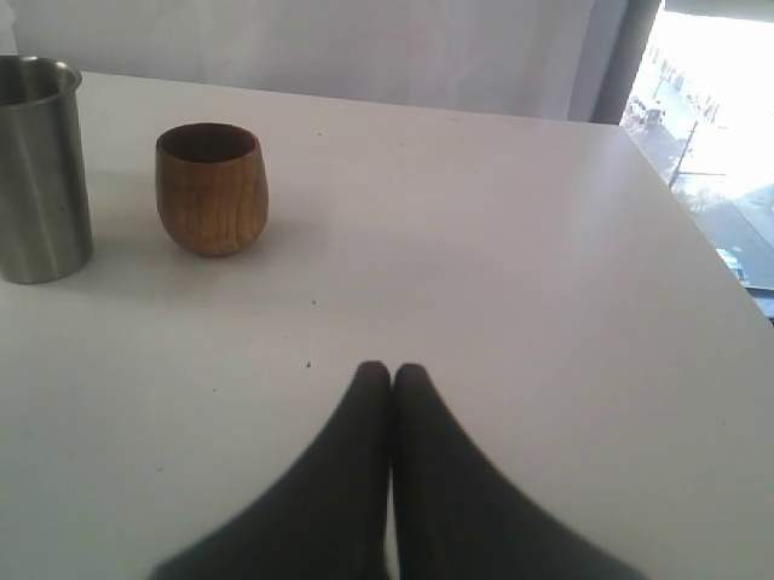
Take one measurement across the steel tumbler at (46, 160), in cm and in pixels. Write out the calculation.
True span ≈ 14.4 cm
Endpoints: (46, 59), (46, 280)
Apparent span = 280 - 59 = 221 px
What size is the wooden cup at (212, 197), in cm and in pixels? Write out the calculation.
True span ≈ 10.5 cm
Endpoints: (212, 123), (212, 256)
Apparent span = 256 - 123 = 133 px
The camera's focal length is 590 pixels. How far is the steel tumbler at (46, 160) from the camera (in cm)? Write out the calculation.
Depth = focal length · true span / apparent span = 590 · 14.4 / 221 = 38.4 cm
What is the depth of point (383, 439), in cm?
8.9
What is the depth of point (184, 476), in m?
0.299
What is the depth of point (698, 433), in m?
0.356
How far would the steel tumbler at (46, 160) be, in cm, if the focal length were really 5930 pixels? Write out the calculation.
Depth = focal length · true span / apparent span = 5930 · 14.4 / 221 = 386.4 cm
